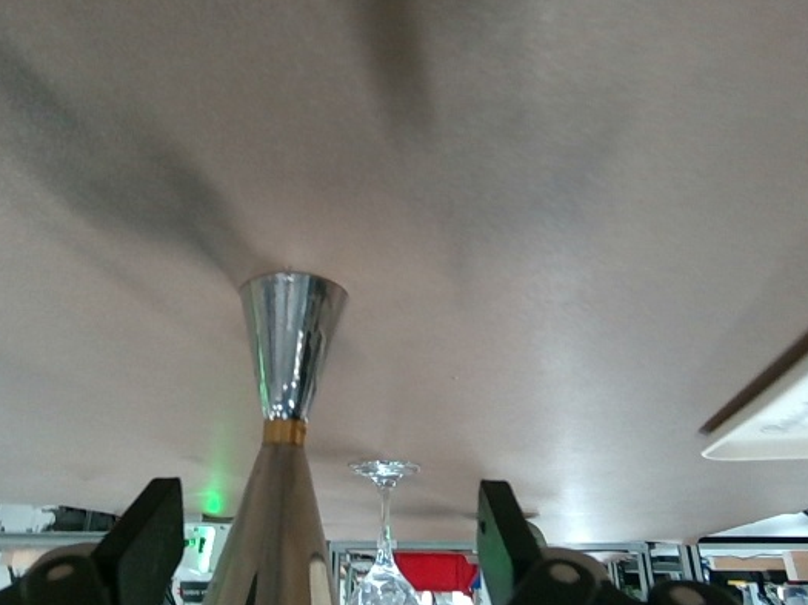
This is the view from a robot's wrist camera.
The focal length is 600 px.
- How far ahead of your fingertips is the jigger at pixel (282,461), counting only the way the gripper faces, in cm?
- 2.9 centimeters from the fingertips.
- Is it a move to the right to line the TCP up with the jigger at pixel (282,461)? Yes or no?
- No.
